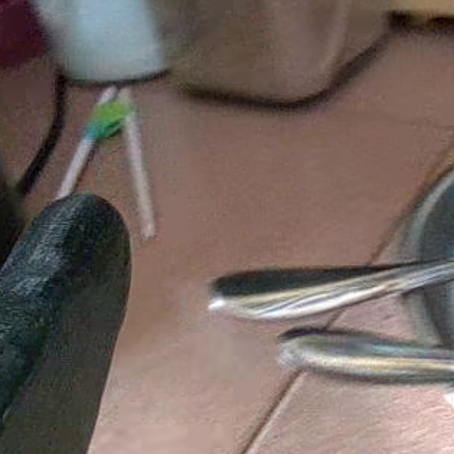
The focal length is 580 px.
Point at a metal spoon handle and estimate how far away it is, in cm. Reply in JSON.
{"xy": [342, 346], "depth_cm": 16.4}
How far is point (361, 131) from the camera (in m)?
0.302
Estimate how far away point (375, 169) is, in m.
0.273
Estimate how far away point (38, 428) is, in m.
0.065
